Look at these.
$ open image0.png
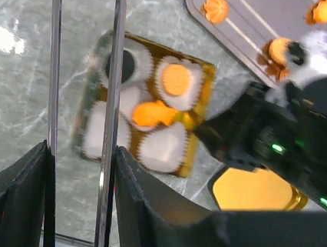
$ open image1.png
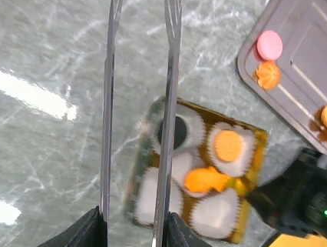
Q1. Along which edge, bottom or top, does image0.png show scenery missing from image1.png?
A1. Bottom

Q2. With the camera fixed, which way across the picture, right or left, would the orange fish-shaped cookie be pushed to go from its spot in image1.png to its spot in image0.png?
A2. Left

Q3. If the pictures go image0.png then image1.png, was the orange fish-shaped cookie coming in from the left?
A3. Yes

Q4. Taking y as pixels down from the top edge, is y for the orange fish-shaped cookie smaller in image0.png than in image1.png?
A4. Yes

